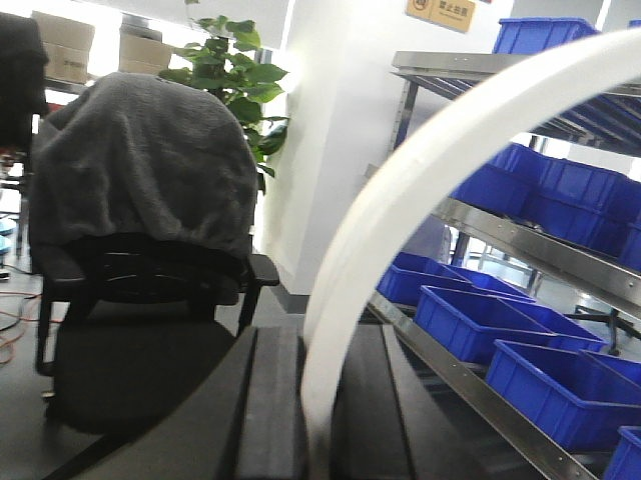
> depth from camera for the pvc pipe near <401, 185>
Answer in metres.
The camera is separated from the pvc pipe near <401, 185> by 0.077 metres.
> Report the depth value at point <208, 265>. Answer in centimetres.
The camera sees point <208, 265> at a depth of 152.1 centimetres.
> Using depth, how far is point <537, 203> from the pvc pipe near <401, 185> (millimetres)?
From point <537, 203> to the pvc pipe near <401, 185> it is 1690 millimetres.
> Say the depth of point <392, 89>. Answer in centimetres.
The depth of point <392, 89> is 253.6 centimetres.
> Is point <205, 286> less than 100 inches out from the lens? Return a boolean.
True
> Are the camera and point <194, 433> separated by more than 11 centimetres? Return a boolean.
False
